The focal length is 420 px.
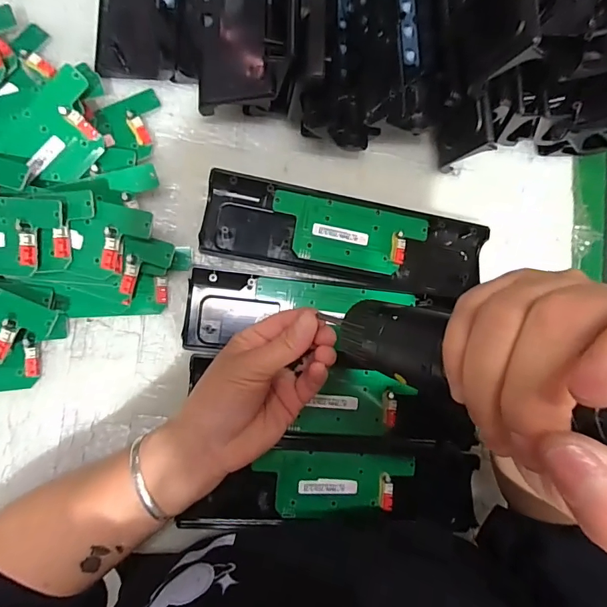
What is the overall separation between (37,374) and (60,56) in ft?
0.844

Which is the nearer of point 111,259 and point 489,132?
point 111,259

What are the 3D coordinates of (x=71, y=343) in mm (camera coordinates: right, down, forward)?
(-185, 32, 339)

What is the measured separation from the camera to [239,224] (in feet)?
1.191

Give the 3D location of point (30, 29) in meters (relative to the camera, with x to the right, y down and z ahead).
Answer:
(-0.222, -0.222, 0.345)

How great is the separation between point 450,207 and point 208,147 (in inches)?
8.87

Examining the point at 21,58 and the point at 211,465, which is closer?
the point at 211,465

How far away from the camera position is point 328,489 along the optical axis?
35.2cm

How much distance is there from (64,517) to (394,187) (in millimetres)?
360

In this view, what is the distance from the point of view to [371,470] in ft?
1.176

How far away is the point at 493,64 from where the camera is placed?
300mm

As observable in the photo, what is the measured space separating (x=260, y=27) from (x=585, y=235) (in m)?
0.362

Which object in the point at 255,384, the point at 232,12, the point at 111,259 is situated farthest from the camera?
the point at 232,12

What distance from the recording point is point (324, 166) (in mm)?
381

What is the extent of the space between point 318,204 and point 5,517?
32.0cm

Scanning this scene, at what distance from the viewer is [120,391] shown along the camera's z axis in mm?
341

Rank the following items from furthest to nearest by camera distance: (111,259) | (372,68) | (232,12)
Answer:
(372,68)
(232,12)
(111,259)

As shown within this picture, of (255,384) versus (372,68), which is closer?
(255,384)

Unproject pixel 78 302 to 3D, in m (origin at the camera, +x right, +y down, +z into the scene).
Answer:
(-0.176, -0.001, 0.333)

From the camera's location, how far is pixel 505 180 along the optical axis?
40.9 cm

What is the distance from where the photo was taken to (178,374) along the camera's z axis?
1.147 feet

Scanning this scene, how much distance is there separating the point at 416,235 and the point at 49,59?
13.28 inches

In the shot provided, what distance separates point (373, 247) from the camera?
371 millimetres
